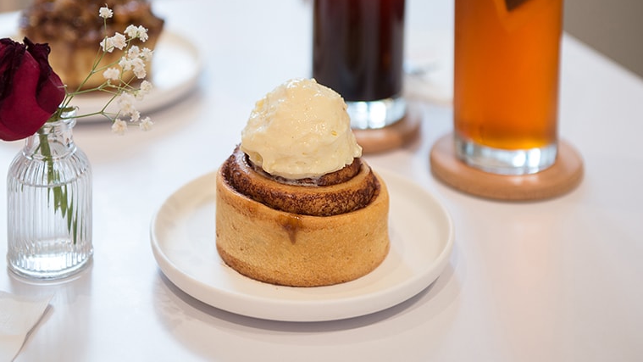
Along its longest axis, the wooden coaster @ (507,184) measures 9.1 centimeters.
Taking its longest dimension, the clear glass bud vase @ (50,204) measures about 8.7 centimeters.
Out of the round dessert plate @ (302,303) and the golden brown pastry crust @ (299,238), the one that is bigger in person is the round dessert plate.
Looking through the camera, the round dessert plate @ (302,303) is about 65.5 centimeters away.
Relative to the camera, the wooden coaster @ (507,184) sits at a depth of 80.4 centimeters.
